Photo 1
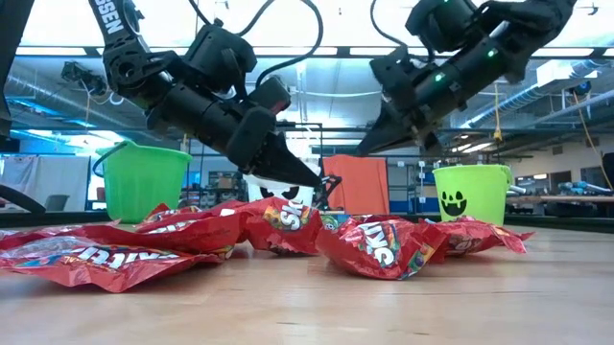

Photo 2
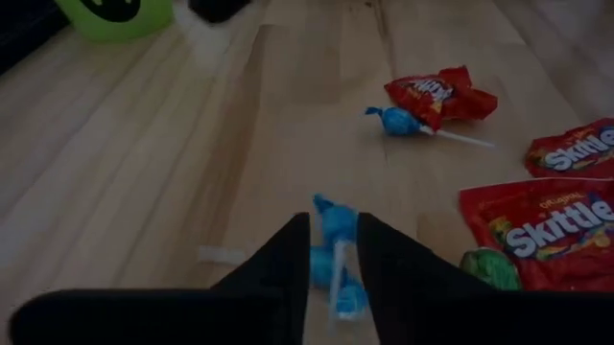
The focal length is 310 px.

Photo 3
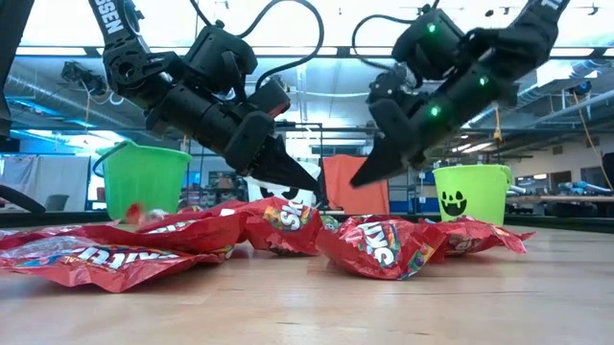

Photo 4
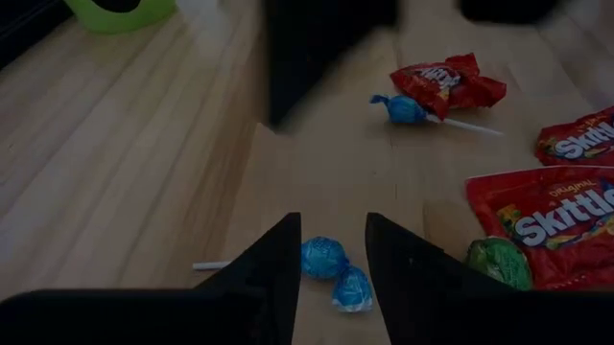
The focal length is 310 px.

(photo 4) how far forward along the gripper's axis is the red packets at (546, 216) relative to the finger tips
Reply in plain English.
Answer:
I'd say 4.3 cm.
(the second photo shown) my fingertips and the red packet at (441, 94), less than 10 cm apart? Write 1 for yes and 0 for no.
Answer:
0
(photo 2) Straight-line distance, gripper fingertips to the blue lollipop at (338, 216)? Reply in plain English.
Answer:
Looks like 4.1 cm.
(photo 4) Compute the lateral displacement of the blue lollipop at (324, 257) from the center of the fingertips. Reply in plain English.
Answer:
Should be 0.3 cm left.
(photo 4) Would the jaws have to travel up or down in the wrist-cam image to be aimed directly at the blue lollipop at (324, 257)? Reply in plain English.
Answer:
The answer is down.
